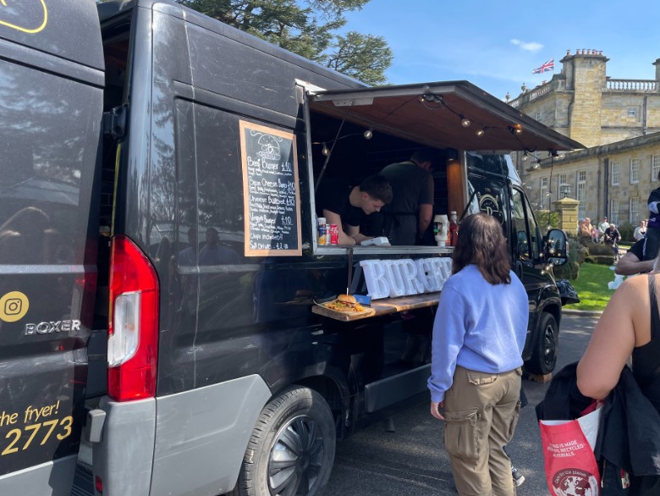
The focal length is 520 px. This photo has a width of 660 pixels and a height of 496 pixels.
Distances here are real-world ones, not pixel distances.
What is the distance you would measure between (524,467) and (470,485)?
1.58m

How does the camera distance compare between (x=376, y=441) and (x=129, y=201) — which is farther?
(x=376, y=441)

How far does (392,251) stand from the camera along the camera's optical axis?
12.1ft

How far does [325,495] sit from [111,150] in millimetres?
2517

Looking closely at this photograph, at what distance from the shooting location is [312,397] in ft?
9.59

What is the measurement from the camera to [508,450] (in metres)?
4.26

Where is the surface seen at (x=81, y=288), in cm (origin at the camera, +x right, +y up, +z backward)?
(-100, -16, -208)

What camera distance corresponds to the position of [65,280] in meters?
2.02

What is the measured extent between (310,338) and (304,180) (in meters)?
0.89

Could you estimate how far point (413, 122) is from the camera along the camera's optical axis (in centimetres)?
417

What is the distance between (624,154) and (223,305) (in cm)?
4155

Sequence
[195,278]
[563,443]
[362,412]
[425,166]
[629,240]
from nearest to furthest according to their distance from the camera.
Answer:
1. [563,443]
2. [195,278]
3. [362,412]
4. [425,166]
5. [629,240]

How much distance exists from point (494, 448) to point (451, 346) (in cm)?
71

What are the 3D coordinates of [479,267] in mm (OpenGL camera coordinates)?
(772, -102, -2727)

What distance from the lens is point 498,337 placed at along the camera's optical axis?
269 centimetres

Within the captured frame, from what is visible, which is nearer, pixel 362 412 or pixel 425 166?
pixel 362 412

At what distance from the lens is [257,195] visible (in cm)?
265

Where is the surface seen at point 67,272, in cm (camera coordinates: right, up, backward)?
(-103, -10, -203)

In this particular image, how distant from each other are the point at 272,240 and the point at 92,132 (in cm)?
99

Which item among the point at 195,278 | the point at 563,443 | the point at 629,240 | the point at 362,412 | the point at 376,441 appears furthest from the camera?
the point at 629,240

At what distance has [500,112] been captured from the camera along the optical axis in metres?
3.49

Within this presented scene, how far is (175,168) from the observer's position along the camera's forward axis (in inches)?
88.7

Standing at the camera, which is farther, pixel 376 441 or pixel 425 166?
pixel 425 166
